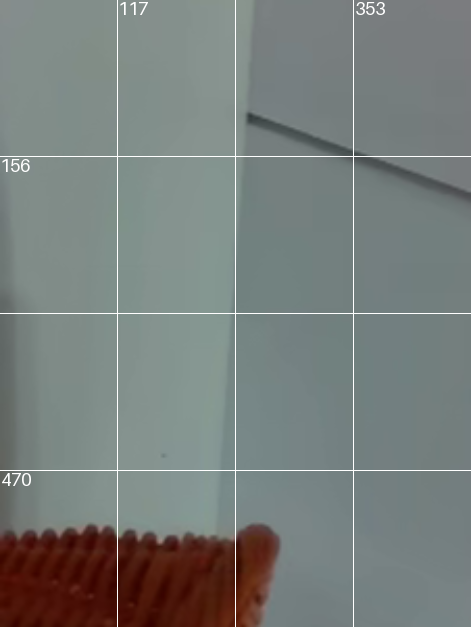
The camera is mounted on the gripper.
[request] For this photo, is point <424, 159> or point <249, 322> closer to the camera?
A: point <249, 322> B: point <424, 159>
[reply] B: point <424, 159>
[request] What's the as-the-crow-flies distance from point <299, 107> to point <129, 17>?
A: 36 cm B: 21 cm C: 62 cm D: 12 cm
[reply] D: 12 cm
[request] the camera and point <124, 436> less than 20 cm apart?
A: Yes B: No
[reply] B: No
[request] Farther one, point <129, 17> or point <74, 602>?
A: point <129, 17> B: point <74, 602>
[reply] A: point <129, 17>
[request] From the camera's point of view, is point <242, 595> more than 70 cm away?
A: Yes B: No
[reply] B: No
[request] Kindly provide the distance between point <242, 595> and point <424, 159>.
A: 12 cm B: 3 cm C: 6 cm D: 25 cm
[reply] D: 25 cm
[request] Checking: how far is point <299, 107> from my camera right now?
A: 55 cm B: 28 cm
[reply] A: 55 cm
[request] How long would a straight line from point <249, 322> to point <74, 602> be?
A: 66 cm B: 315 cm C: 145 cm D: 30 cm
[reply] D: 30 cm
